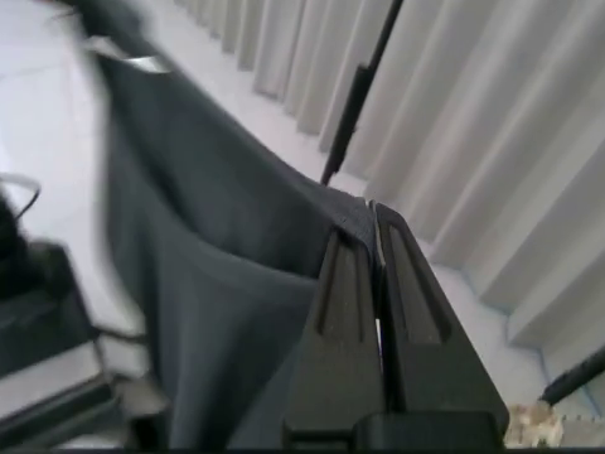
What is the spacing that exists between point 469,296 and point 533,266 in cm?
27.6

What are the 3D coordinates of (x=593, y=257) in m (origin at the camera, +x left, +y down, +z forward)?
(-0.842, 0.089, 1.114)

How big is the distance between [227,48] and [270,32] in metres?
0.479

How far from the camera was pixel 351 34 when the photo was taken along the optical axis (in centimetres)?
168.5

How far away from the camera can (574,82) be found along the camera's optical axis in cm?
107.4

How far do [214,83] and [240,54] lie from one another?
29.0 centimetres

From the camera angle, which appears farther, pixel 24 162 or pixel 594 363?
pixel 24 162

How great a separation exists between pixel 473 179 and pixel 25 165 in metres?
1.550

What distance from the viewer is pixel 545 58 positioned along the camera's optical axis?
1.124 meters

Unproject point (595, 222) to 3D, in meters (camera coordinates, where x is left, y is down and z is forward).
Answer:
(-0.859, -0.013, 1.125)

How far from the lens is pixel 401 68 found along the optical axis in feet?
5.143

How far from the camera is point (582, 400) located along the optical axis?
1272 mm

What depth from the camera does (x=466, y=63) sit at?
4.444 feet

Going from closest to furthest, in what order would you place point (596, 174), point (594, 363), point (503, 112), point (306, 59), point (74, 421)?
point (74, 421) < point (594, 363) < point (596, 174) < point (503, 112) < point (306, 59)

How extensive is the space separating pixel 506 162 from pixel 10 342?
132.1 cm

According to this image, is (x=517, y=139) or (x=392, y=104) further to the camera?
(x=392, y=104)

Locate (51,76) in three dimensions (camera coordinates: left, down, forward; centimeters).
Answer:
(109.3, -65.8, 184.3)

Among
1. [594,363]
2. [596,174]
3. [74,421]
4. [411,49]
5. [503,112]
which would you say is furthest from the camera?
[411,49]

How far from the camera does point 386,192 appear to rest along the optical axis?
1.789 metres

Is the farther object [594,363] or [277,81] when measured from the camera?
[277,81]

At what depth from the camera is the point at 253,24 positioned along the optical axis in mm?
2139

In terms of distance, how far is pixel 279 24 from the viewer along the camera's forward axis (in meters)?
2.012

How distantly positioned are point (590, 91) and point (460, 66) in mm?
442
